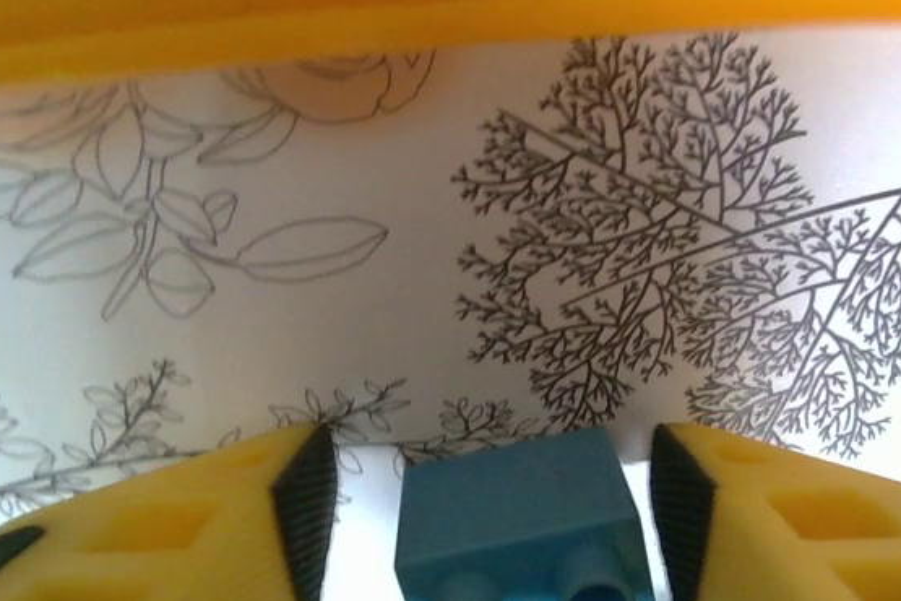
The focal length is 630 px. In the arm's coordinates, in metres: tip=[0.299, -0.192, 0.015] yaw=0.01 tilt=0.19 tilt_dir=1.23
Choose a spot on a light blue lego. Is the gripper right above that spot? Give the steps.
Light blue lego: at (517, 528)
Spot straight below the gripper: (493, 453)
Gap right in the image ≈ 0.002 m
Gap up in the image ≈ -0.002 m
Image right, in the arm's axes = (cos(yaw), sin(yaw)) = (cos(0.01), sin(0.01)) = (1.000, 0.010)
Image up, in the arm's axes = (-sin(yaw), cos(yaw)) = (-0.010, 1.000)
Move = gap right * image right + gap up * image up = 0.002 * (1.000, 0.010) + (-0.002) * (-0.010, 1.000) = (0.002, -0.002) m
New position = tip + move = (0.299, -0.192) + (0.002, -0.002) = (0.301, -0.194) m
Length of the move = sqrt(0.002^2 + (-0.002)^2) = 0.003 m
Lined up (within 0.02 m)? 0.003 < 0.02, so yes
